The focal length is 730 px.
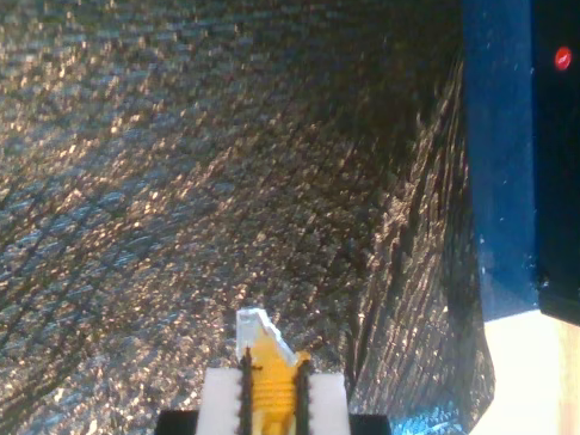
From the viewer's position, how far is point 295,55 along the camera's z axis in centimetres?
30.2

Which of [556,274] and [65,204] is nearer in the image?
[65,204]

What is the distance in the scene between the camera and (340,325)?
0.332 metres

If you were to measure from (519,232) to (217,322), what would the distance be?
0.174 meters

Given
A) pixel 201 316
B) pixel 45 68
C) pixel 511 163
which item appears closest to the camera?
pixel 45 68

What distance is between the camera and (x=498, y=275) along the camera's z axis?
38.3 cm

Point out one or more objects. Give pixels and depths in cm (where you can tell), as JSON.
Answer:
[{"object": "black bubble wrap", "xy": [130, 185], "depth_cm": 28.0}, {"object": "clear plug", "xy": [254, 329]}, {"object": "cable", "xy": [272, 405]}]

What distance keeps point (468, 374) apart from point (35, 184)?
23.2 cm

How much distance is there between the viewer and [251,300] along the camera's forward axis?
1.018 ft

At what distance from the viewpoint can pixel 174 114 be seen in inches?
11.18

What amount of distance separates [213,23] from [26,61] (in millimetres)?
71

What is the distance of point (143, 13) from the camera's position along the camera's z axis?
0.273 m

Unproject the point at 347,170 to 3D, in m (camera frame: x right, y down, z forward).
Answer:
(0.026, -0.021, 0.321)

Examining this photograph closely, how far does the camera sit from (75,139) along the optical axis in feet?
0.883

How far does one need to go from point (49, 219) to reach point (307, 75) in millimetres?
119

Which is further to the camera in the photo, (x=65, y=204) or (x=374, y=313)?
(x=374, y=313)

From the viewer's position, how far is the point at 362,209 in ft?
1.075

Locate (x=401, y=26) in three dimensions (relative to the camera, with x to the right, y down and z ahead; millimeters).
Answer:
(49, -83, 322)
